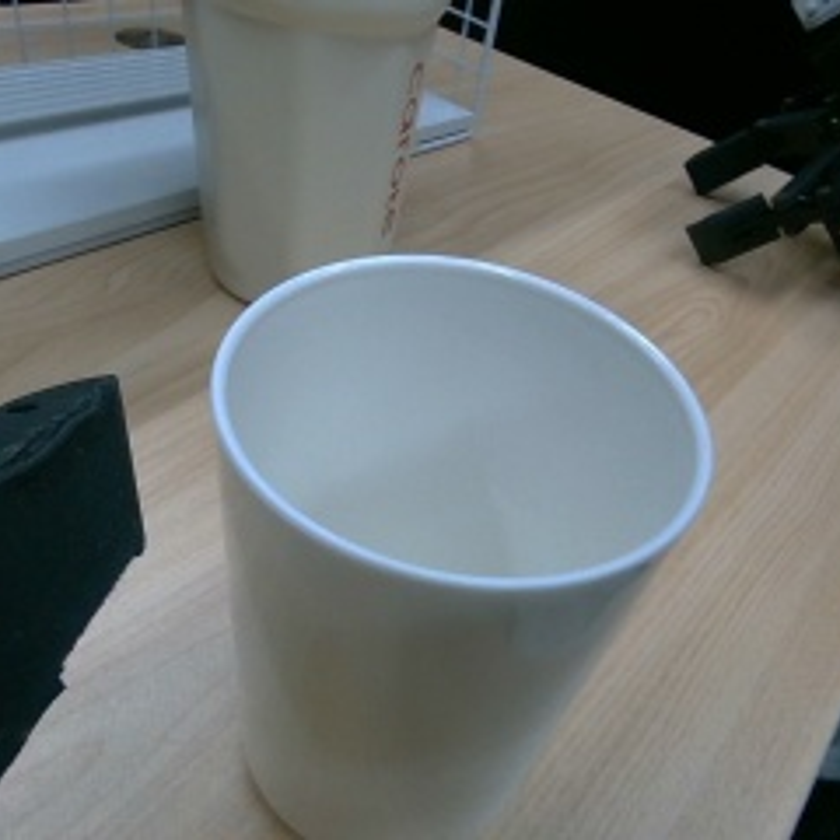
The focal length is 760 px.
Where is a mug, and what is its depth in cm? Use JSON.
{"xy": [460, 540], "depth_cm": 16.5}
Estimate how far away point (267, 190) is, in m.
0.25
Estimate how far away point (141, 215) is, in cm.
30.8
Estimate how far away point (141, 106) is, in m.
0.37
